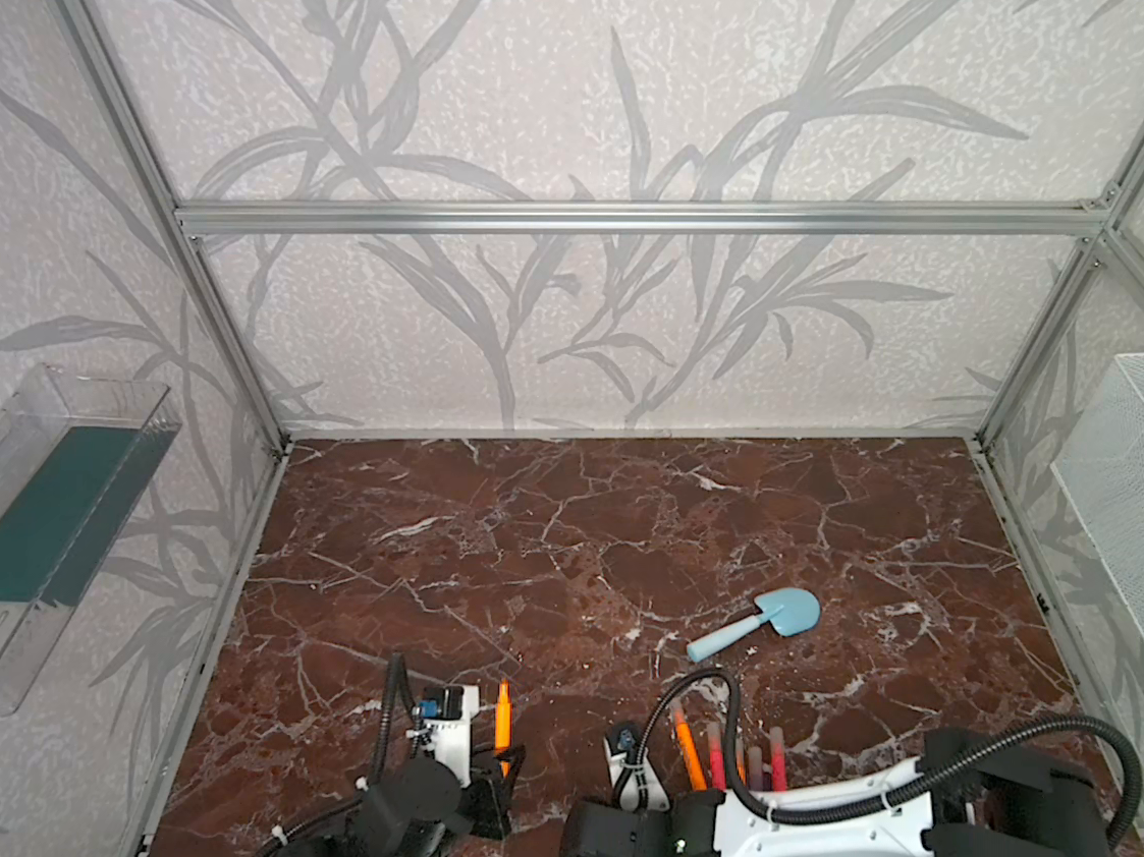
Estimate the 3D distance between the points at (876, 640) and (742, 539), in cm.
23.2
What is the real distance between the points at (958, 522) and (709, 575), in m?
0.398
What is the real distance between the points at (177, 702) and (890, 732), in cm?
92.1
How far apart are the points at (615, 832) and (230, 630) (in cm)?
64.5
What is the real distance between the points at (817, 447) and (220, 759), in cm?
96.3
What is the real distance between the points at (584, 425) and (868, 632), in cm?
55.9
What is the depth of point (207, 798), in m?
0.868
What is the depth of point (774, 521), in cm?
113.1
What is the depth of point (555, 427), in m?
1.276
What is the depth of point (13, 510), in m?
0.715
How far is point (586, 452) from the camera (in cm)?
121.9
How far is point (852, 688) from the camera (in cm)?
95.9
